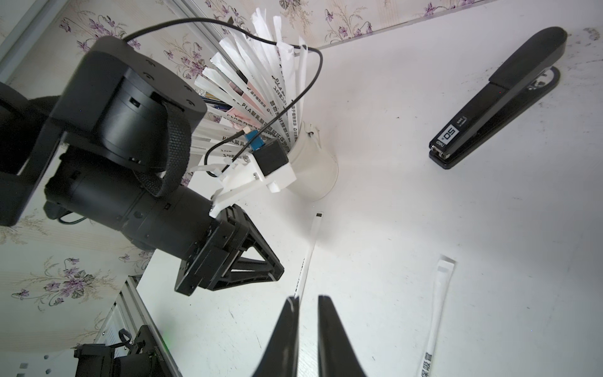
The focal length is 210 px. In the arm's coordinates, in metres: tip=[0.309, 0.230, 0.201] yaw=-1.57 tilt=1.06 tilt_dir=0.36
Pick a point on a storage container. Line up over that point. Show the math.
Storage container: pixel (314, 170)
Where the gripper would land: (396, 310)
Error right in the picture ≈ -0.066 m
Error up in the picture ≈ 0.161 m
Picture right, in the arm's axes = (cos(yaw), sin(yaw)) = (cos(-1.57), sin(-1.57)) = (0.001, -1.000)
Picture up, in the arm's axes = (-sin(yaw), cos(yaw)) = (1.000, 0.001)
Move = error right · picture right + error up · picture up = -0.066 · (0.001, -1.000) + 0.161 · (1.000, 0.001) = (0.161, 0.066) m
Target = tip + move = (0.309, 0.230) + (0.161, 0.066) = (0.470, 0.296) m
Distance to move = √(0.161² + 0.066²) = 0.174 m
Lined up before moving (within 0.02 m)? 0.174 ≥ 0.02, so no
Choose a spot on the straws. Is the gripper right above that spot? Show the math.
Straws: pixel (261, 74)
Where the gripper would land: (396, 310)
Error right in the picture ≈ -0.085 m
Error up in the picture ≈ 0.247 m
Picture right, in the arm's axes = (cos(yaw), sin(yaw)) = (cos(-1.57), sin(-1.57)) = (0.001, -1.000)
Picture up, in the arm's axes = (-sin(yaw), cos(yaw)) = (1.000, 0.001)
Move = error right · picture right + error up · picture up = -0.085 · (0.001, -1.000) + 0.247 · (1.000, 0.001) = (0.247, 0.085) m
Target = tip + move = (0.309, 0.230) + (0.247, 0.085) = (0.556, 0.315) m
Distance to move = √(0.247² + 0.085²) = 0.261 m
Lined up (within 0.02 m)? 0.261 ≥ 0.02, so no
